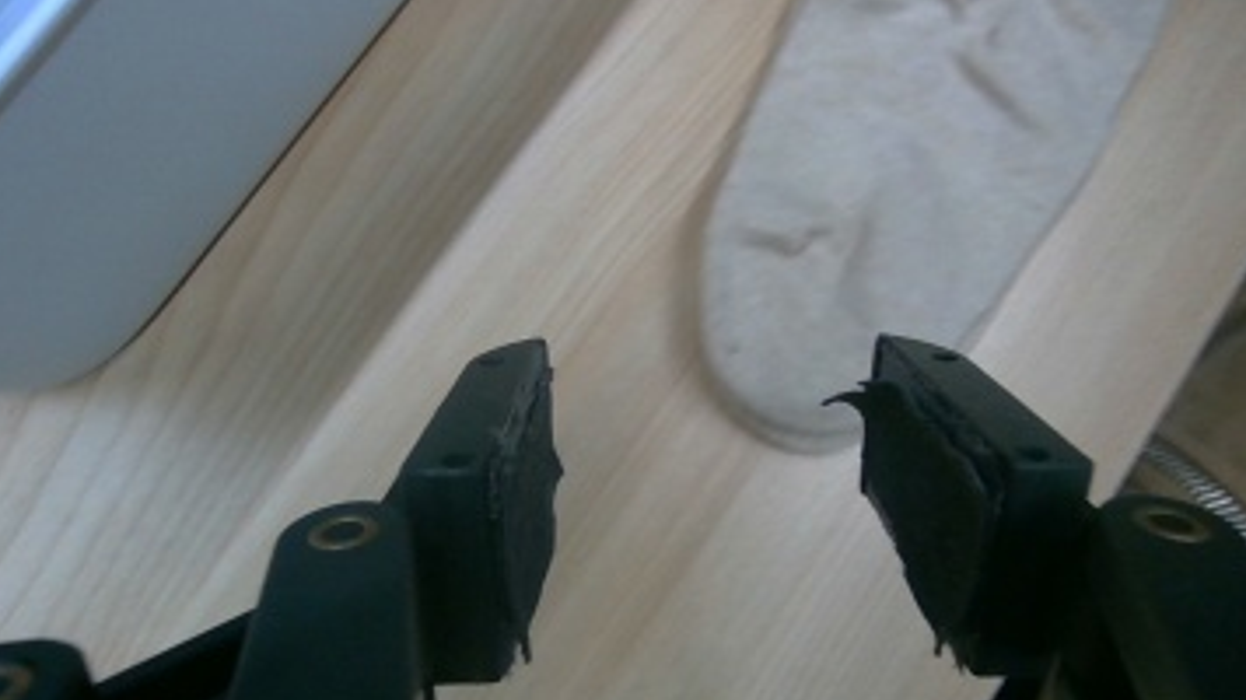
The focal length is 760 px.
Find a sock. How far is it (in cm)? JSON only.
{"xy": [915, 183], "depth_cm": 19.8}
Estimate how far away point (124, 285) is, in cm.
15.6
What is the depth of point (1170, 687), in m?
0.057
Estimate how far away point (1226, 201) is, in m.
0.207
